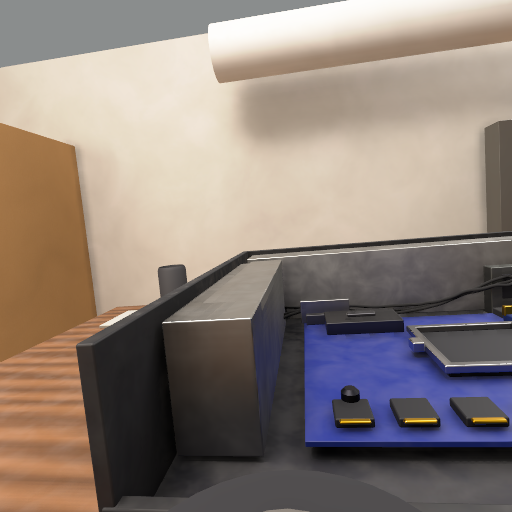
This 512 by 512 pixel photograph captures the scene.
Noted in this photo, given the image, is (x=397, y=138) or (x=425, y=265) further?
(x=397, y=138)

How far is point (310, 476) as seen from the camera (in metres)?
0.172

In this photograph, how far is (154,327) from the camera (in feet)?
1.105

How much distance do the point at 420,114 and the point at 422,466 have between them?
1.683 metres

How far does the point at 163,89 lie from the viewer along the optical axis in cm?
178.5

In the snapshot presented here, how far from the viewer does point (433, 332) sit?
0.570 m

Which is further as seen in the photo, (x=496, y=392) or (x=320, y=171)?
(x=320, y=171)

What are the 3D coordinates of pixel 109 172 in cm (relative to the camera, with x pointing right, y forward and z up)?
(-77.0, 186.8, 43.9)

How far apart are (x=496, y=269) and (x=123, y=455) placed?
29.40 inches

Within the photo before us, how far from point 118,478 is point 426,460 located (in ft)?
0.873

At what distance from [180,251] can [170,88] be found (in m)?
0.820

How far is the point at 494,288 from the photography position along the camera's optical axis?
720 millimetres

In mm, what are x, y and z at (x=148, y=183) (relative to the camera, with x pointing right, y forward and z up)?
(-558, 1847, 377)

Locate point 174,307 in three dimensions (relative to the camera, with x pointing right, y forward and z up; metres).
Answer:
(-0.089, 0.390, -0.057)

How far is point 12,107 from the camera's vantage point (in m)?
1.901

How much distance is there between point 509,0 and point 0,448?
1829mm

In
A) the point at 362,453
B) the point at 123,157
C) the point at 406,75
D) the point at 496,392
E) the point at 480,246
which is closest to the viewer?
the point at 362,453

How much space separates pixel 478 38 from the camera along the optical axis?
1.327 metres

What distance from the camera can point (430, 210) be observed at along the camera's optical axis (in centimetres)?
168.0

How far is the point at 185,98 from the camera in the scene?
5.826 feet

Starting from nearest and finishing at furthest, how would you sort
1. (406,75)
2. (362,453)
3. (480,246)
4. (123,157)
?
(362,453) < (480,246) < (406,75) < (123,157)

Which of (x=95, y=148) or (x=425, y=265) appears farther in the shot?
(x=95, y=148)

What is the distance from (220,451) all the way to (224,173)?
5.151 feet
